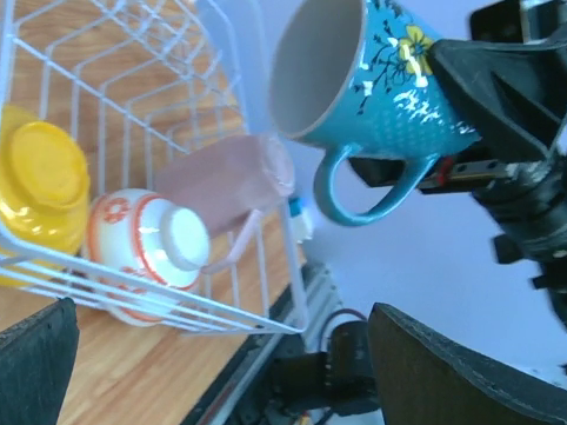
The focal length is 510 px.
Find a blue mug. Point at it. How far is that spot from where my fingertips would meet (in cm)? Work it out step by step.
Where the fingertips would meet: at (221, 309), depth ≈ 14.9 cm
Blue mug: at (358, 100), depth ≈ 23.4 cm
Ahead = object depth − fingertip depth = 23.4 − 14.9 = 8.5 cm
Right of the fingertips ≈ 6.2 cm
Down from the fingertips ≈ -8.6 cm
Straight-line distance = √(ahead² + right² + down²) = √(8.5² + 6.2² + (-8.6)²) = 13.6 cm
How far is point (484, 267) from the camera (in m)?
0.761
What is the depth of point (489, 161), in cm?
29.5
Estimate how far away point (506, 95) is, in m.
0.257
